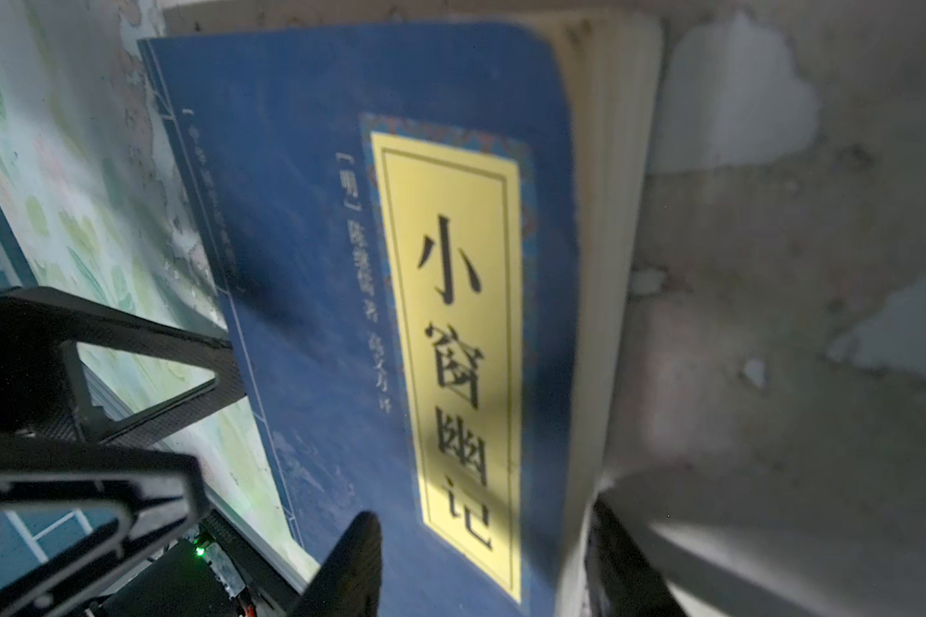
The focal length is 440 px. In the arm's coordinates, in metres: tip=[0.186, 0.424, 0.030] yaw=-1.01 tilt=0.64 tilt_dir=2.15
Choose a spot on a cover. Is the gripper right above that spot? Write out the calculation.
Cover: at (382, 278)
Going straight down, the gripper lands at: (471, 533)
Error right in the image ≈ -0.019 m
Error up in the image ≈ 0.052 m
Image right, in the arm's axes = (cos(yaw), sin(yaw)) = (cos(-1.01), sin(-1.01)) = (0.532, -0.847)
Image up, in the arm's axes = (-sin(yaw), cos(yaw)) = (0.847, 0.532)
Move = error right × image right + error up × image up = -0.019 × (0.532, -0.847) + 0.052 × (0.847, 0.532) = (0.034, 0.044) m
Goal = tip + move = (0.186, 0.424) + (0.034, 0.044) = (0.220, 0.468) m
Length of the move = √(0.034² + 0.044²) = 0.056 m
Lined up (within 0.02 m)? 0.056 ≥ 0.02, so no
